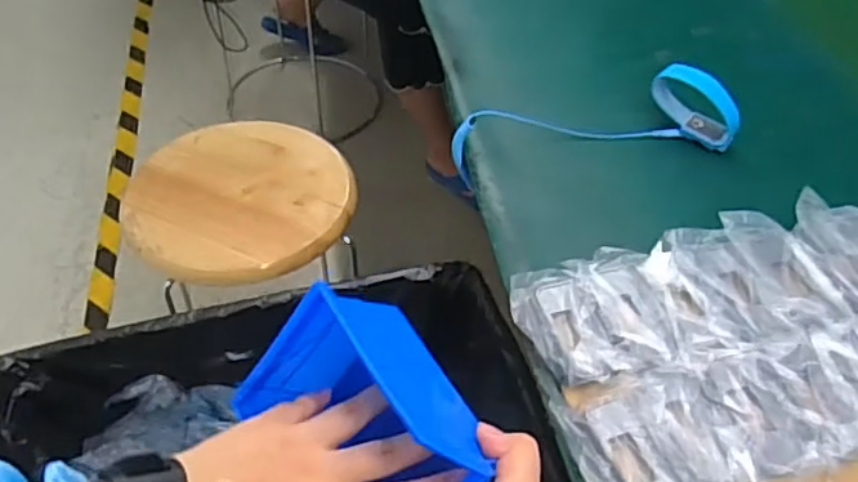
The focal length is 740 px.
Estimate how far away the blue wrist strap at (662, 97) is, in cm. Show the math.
Opposite edges: (451, 144), (735, 103)
Real span ≈ 23.2 cm
Span in the image = √((735 - 451)² + (144 - 103)²) = 287 px
Distance from the camera = focal length · real span / span in the image = 740 · 23.2 / 287 = 59.8 cm
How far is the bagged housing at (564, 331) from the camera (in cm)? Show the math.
Opposite edges: (534, 271), (589, 382)
Real span ≈ 8.0 cm
Span in the image = √((589 - 534)² + (382 - 271)²) = 124 px
Distance from the camera = focal length · real span / span in the image = 740 · 8.0 / 124 = 47.7 cm
